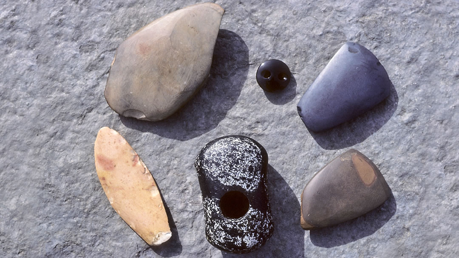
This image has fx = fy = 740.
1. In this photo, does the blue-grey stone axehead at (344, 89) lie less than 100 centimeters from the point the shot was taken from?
Yes
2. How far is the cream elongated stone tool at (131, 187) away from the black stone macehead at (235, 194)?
Approx. 7.8 centimeters
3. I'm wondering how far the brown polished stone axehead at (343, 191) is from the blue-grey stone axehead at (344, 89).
Approx. 7.5 centimeters
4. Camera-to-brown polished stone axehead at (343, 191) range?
Approx. 53.3 centimeters
